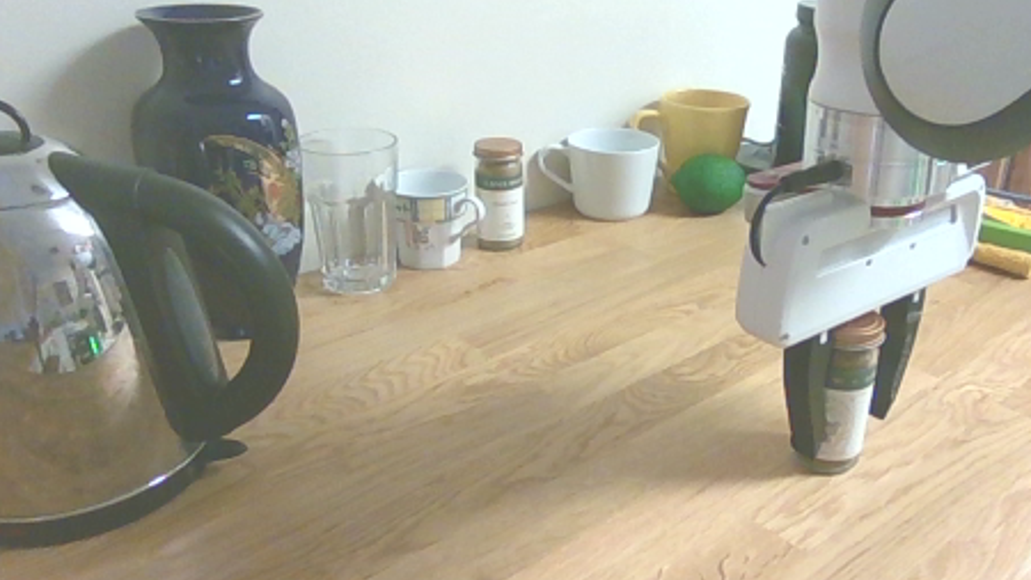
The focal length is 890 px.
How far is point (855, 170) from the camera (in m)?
0.495
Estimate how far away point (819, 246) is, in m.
0.491
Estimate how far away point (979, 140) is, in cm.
36.8
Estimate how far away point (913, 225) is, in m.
0.550
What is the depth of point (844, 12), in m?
0.472
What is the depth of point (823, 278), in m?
0.503
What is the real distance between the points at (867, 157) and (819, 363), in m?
0.129
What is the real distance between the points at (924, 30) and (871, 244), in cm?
18.9
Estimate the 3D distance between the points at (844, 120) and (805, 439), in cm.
20.6
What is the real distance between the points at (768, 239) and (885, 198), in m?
0.079
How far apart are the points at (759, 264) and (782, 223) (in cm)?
2.7
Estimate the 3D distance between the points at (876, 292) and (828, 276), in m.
0.053
